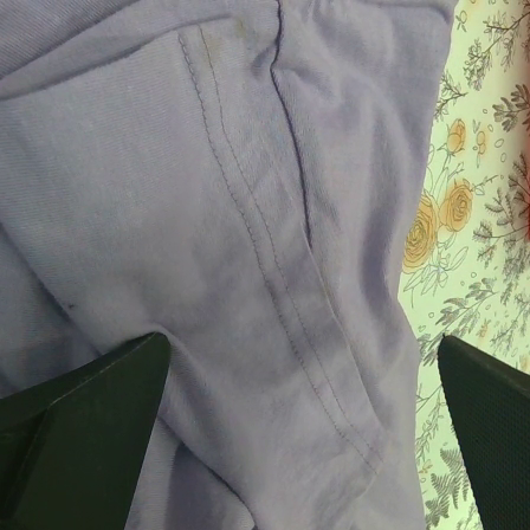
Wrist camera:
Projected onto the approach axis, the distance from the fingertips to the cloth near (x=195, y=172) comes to 4.0 centimeters.
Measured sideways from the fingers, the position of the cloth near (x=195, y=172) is 3.3 centimeters left.
